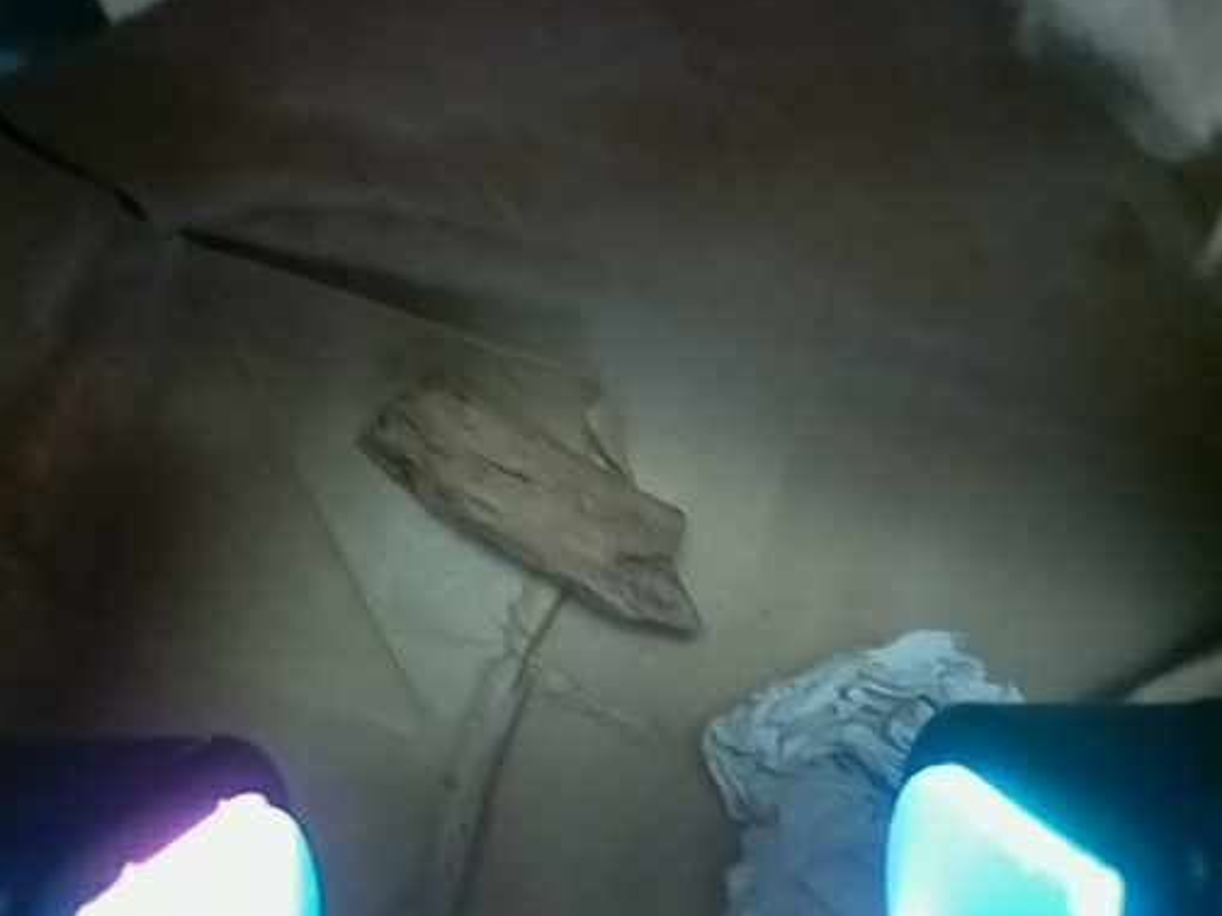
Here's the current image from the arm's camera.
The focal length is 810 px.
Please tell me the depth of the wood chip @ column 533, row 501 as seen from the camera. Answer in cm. Approx. 14.7 cm.
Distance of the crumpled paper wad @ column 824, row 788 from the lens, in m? Approx. 0.122 m.
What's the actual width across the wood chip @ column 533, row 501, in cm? Approx. 2.1 cm.
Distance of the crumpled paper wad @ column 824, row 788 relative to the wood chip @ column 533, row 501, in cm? Approx. 6.8 cm.
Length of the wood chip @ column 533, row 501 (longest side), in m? Approx. 0.064 m.
